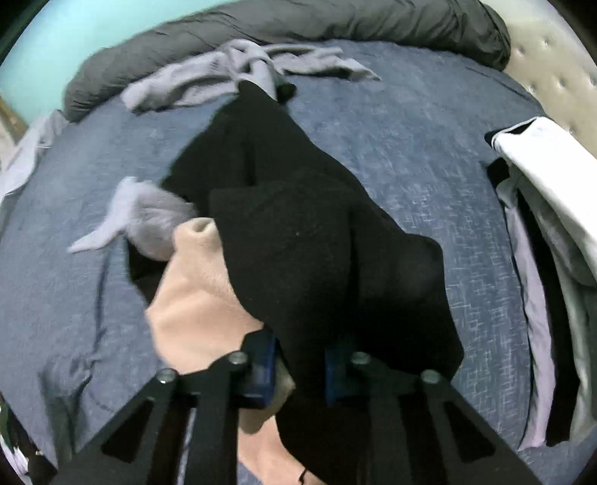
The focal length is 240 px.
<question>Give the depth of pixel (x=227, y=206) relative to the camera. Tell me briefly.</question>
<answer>Estimated at 11.3 cm.</answer>
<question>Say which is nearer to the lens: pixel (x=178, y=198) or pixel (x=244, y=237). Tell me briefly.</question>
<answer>Pixel (x=244, y=237) is in front.</answer>
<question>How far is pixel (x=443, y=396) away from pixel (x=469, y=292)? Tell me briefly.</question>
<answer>Estimated: 17.9 cm.</answer>
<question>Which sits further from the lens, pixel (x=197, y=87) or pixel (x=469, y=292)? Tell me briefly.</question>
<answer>Pixel (x=197, y=87) is deeper.</answer>
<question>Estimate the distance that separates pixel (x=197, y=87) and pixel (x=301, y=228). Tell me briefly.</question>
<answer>Close to 49.3 cm.</answer>
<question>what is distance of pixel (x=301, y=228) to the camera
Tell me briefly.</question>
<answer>It's about 9.7 cm away.</answer>
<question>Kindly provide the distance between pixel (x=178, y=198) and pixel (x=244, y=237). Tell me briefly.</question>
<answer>They're about 10.5 cm apart.</answer>
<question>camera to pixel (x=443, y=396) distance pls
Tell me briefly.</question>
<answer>The camera is 5.1 cm from pixel (x=443, y=396).</answer>
